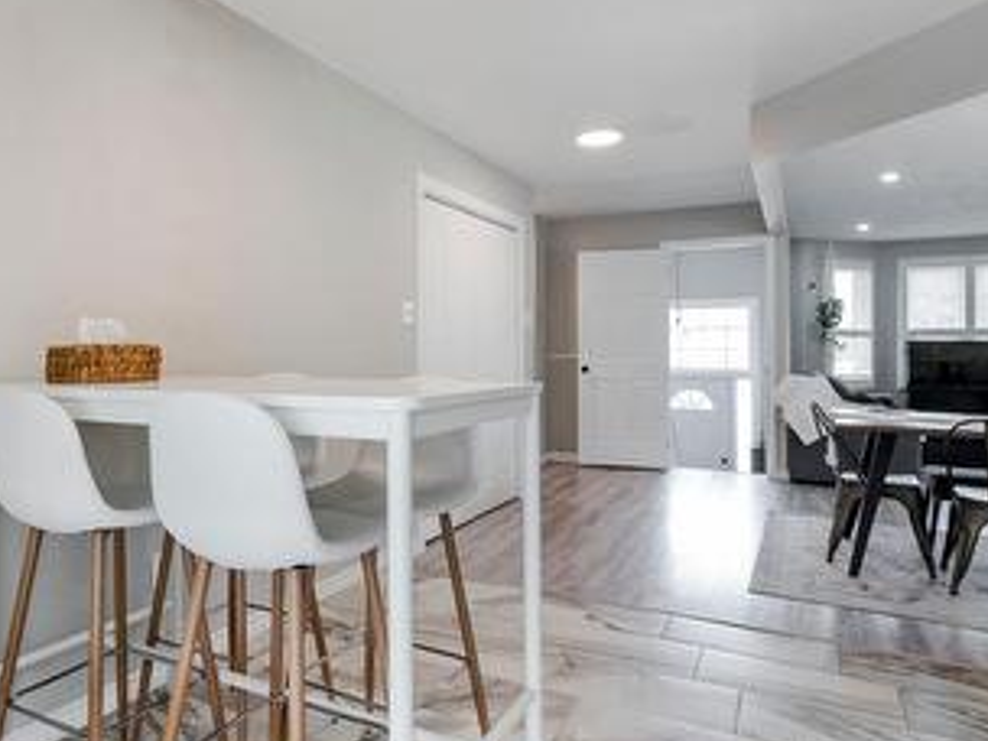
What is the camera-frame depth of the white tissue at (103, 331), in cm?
200.8
